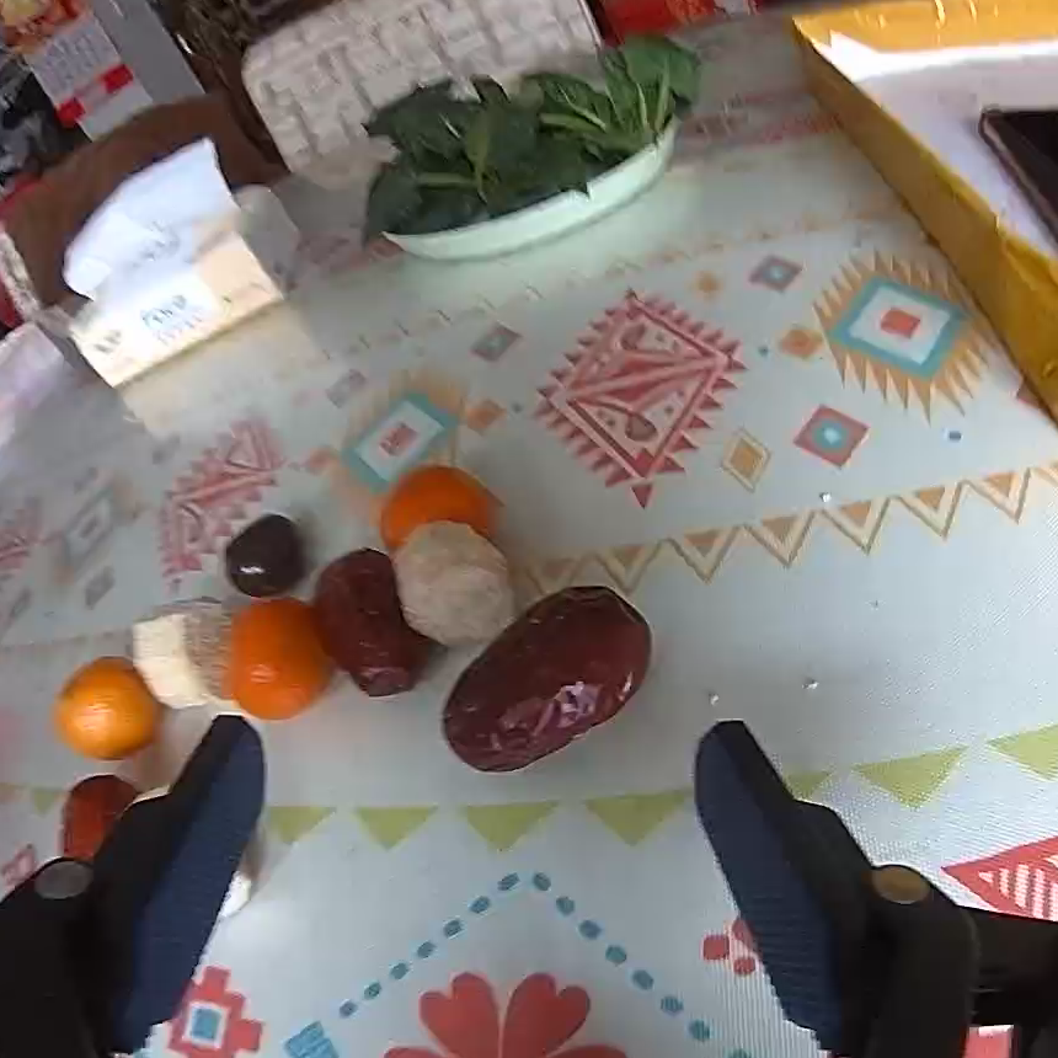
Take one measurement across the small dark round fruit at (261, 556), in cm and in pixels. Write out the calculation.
Physical span ≈ 2.8 cm
Opposite edges: (224, 562), (306, 551)
Apparent span = √((306 - 224)² + (562 - 551)²) = 83 px
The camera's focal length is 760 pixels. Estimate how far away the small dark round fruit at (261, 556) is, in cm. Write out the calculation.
Distance = focal length × physical span / apparent span = 760 × 2.8 / 83 = 25.6 cm
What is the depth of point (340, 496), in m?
0.276
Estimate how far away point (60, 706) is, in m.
0.220
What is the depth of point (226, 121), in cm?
82.6
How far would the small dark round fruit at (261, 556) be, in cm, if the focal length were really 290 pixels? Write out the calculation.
Distance = focal length × physical span / apparent span = 290 × 2.8 / 83 = 9.8 cm
